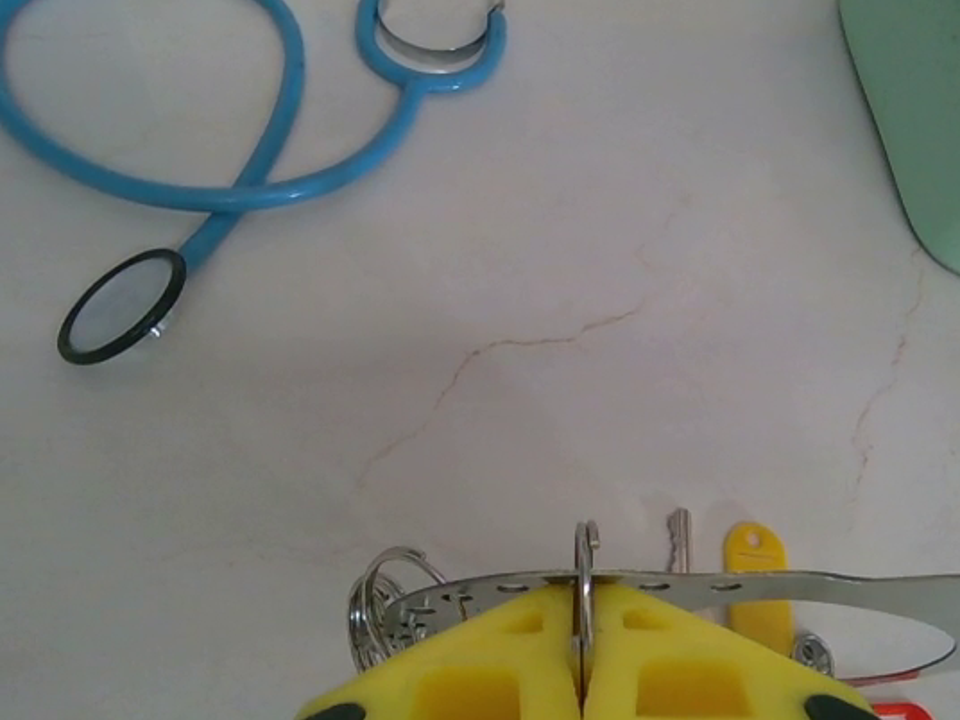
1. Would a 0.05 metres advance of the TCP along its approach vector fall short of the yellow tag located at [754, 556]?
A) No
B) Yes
B) Yes
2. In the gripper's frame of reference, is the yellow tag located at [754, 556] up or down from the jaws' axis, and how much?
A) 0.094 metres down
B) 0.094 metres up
A) 0.094 metres down
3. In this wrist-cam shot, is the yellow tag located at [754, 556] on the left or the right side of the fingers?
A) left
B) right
B) right
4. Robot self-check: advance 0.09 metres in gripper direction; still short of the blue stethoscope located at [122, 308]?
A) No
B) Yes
B) Yes
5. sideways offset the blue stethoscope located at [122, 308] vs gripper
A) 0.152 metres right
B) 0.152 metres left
B) 0.152 metres left
